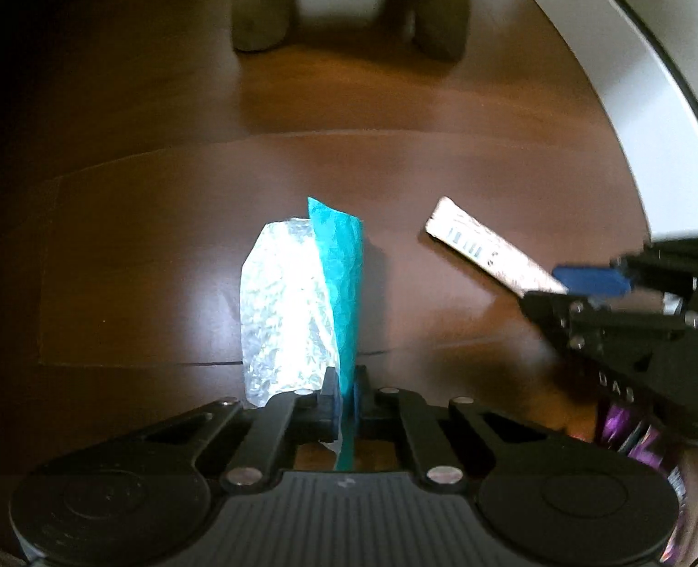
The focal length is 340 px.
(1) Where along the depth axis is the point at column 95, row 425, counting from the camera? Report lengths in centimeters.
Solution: 16.7 cm
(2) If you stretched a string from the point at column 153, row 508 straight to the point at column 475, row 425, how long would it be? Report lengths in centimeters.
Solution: 7.4 cm
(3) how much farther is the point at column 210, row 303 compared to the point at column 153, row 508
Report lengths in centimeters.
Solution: 14.7 cm
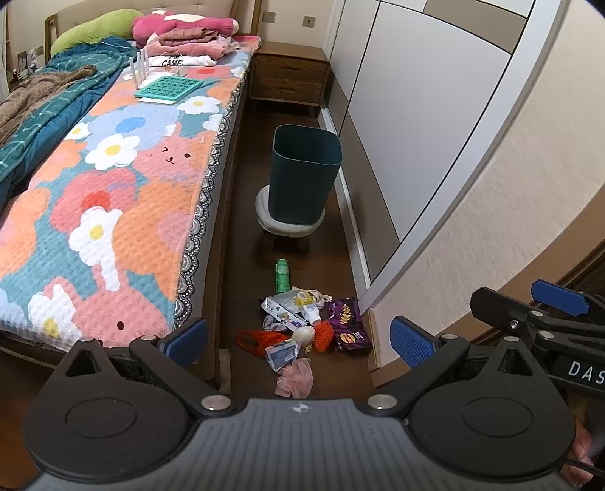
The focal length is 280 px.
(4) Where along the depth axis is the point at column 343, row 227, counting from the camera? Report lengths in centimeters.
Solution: 129.7 cm
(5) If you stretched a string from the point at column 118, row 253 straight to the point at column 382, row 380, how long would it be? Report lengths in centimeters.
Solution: 83.3 cm
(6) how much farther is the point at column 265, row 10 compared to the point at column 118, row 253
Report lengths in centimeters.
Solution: 93.3 cm
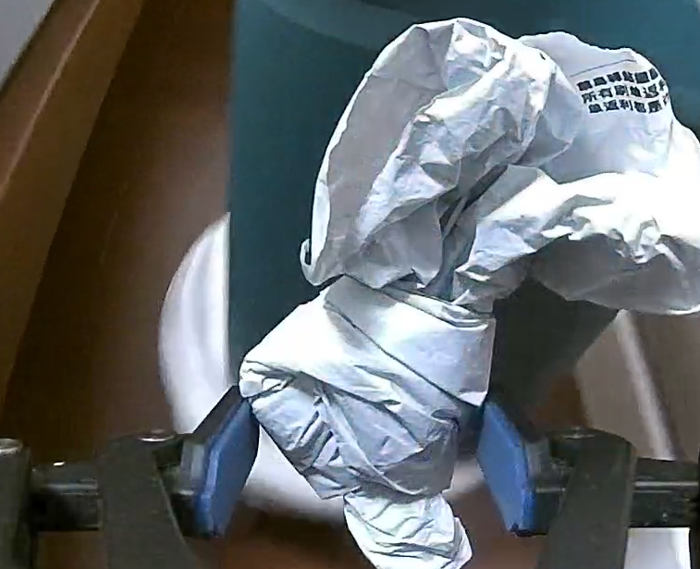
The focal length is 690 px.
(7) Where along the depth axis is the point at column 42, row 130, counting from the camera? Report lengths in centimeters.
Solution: 43.4 cm
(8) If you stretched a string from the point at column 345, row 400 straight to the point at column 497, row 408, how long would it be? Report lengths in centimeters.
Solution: 2.9 cm
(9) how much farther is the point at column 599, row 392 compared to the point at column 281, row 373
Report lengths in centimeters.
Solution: 57.7 cm
